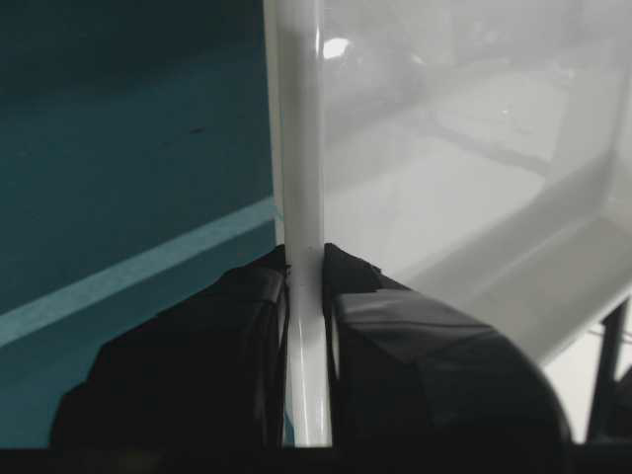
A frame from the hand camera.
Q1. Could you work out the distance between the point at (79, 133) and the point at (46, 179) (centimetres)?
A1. 1.8 cm

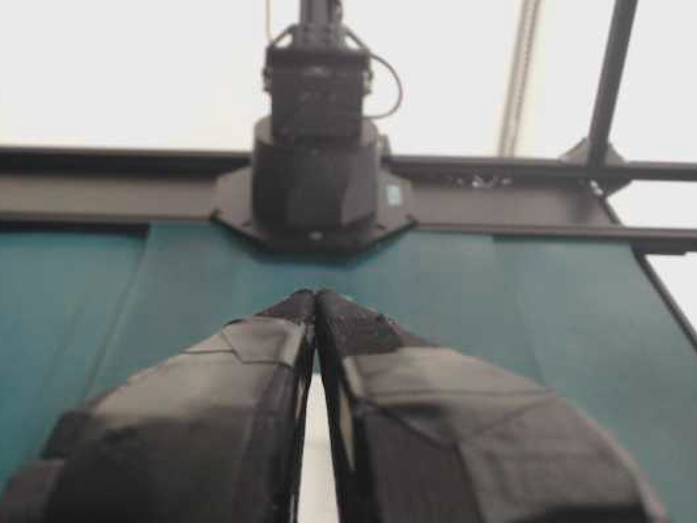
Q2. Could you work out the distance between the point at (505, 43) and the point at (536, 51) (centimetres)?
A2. 5.3 cm

